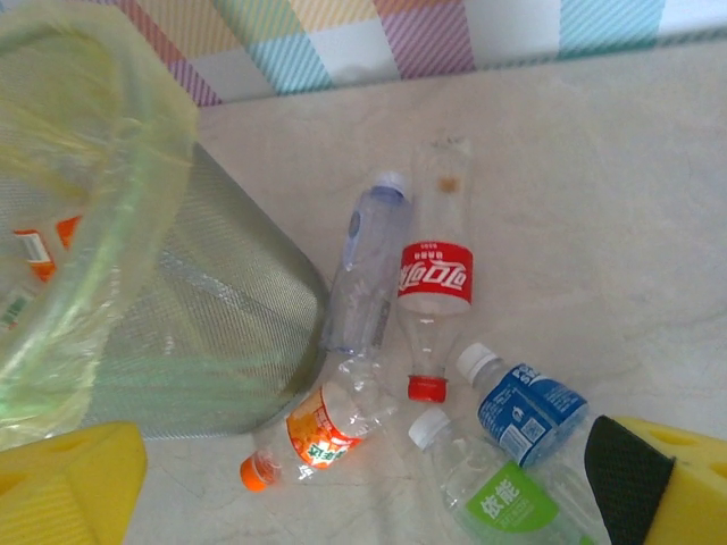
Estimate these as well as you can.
**Question:** by how far is the orange label at (319, 443) above or below the gripper axis in the wrist cam image
(Unit: centimeters) A rough figure will do.
**Answer:** down 20

**Question:** Determine whether the gripper is lined up with the larger bottle at (435, 278) to a tolerance of 5 cm. Yes or no?
**Answer:** no

**Question:** Where is the orange label at (319, 443) left-right relative to the gripper fingers, and how far (centimeters)? A rough figure will do.
**Answer:** left 3

